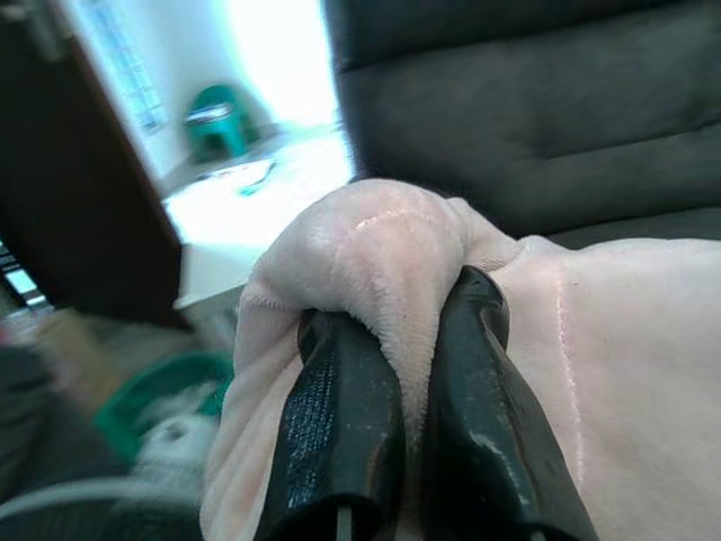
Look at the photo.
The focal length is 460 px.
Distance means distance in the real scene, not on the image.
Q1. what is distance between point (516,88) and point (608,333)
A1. 28.0in.

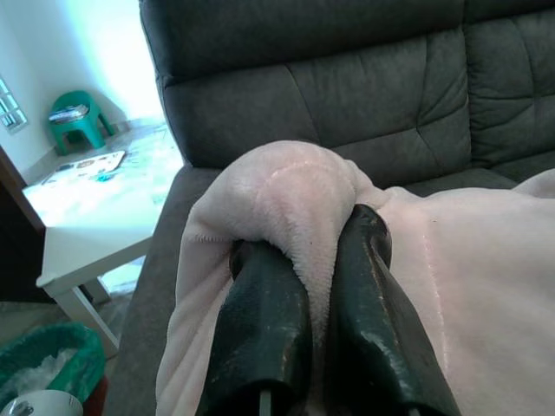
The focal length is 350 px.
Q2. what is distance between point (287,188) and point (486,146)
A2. 36.6in.

